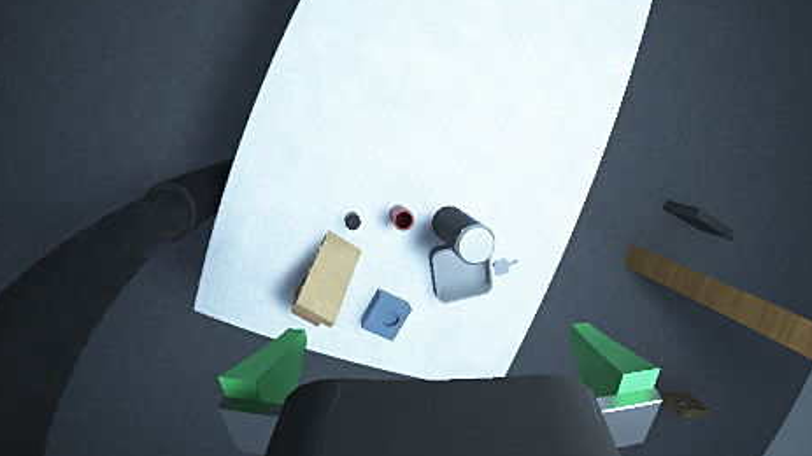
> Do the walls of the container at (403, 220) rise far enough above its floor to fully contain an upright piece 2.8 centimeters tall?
yes
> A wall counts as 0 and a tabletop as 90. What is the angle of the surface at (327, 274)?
approx. 39°
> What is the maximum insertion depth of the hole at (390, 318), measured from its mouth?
approx. 1.0 centimeters
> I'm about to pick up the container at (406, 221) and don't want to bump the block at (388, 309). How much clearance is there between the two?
approx. 10.6 centimeters
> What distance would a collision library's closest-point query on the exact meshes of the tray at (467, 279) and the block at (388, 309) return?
approx. 4.4 centimeters
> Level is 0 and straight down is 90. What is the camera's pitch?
approx. 73°
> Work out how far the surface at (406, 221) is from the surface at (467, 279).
approx. 14.8 centimeters
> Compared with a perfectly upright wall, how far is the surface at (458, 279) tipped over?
approx. 90°
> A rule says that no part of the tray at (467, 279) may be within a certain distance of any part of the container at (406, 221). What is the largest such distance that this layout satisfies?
approx. 6.3 centimeters
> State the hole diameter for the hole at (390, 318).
approx. 2.7 centimeters
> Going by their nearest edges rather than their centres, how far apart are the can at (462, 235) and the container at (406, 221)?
approx. 3.7 centimeters
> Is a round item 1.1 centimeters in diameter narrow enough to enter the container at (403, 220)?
yes
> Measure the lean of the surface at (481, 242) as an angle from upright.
approx. 89°
